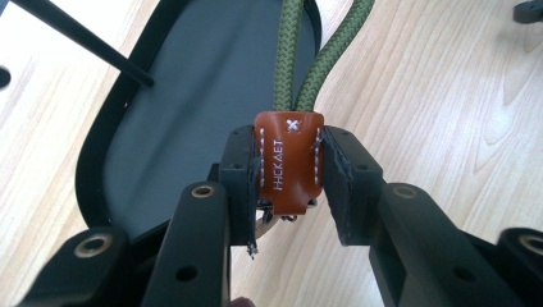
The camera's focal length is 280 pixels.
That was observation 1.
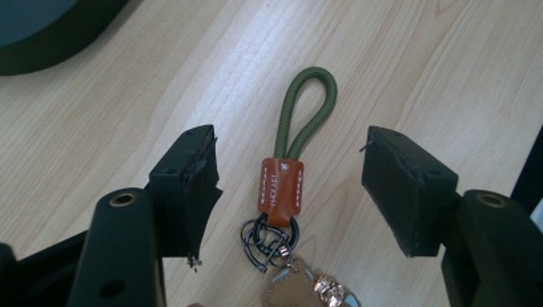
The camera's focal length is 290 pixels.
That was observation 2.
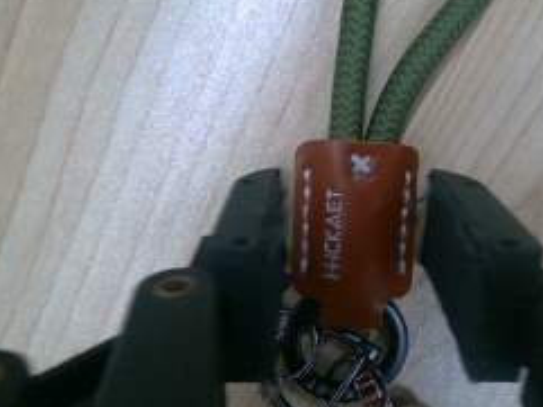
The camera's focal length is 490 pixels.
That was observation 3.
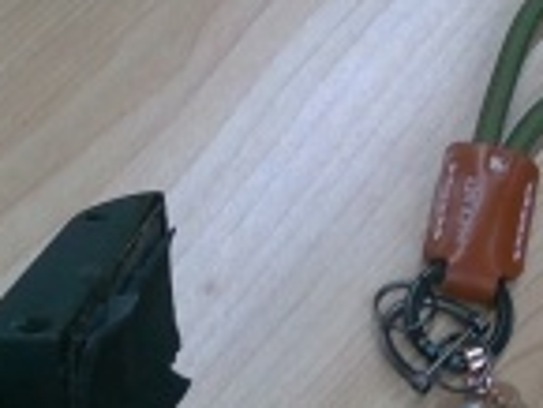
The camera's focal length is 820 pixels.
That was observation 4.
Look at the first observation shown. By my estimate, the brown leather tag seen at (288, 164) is 9.5cm from the camera.
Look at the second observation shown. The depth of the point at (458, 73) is 19.9cm.
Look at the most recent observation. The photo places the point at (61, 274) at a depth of 8.8cm.
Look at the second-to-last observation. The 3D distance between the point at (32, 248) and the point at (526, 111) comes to 11.5cm.
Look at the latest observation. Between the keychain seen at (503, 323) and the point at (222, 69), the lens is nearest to the keychain seen at (503, 323).
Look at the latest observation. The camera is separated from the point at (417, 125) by 22.3cm.
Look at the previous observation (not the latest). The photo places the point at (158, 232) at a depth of 11.3cm.
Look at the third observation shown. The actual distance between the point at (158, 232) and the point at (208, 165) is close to 1.9cm.
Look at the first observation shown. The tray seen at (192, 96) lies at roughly 27.4cm from the camera.
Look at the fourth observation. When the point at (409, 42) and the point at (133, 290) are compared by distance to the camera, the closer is the point at (133, 290).
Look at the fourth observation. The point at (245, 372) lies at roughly 20.0cm from the camera.
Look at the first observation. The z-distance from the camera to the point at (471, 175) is 26.6cm.
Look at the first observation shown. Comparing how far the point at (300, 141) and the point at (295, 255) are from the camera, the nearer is the point at (300, 141).
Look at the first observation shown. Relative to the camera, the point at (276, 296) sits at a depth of 26.5cm.
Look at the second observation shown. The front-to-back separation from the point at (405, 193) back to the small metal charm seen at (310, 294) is 8.6cm.
